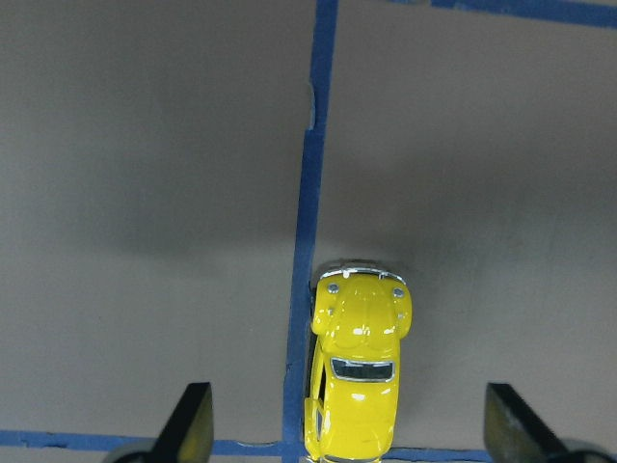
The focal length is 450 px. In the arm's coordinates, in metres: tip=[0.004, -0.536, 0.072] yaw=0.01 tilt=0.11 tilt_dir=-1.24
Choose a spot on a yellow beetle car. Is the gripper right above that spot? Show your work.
Yellow beetle car: pixel (361, 322)
Going straight down, the gripper lands at: (334, 334)
Offset right in the picture ≈ 0.012 m
Offset up in the picture ≈ 0.005 m
Picture right, in the arm's axes = (cos(yaw), sin(yaw)) = (cos(0.01), sin(0.01)) = (1.000, 0.010)
Picture up, in the arm's axes = (-sin(yaw), cos(yaw)) = (-0.010, 1.000)
Move = offset right * picture right + offset up * picture up = 0.012 * (1.000, 0.010) + 0.005 * (-0.010, 1.000) = (0.012, 0.005) m
Goal = tip + move = (0.004, -0.536) + (0.012, 0.005) = (0.016, -0.531) m
Distance to move = sqrt(0.012^2 + 0.005^2) = 0.013 m
Lined up (within 0.02 m)? 0.013 < 0.02, so yes
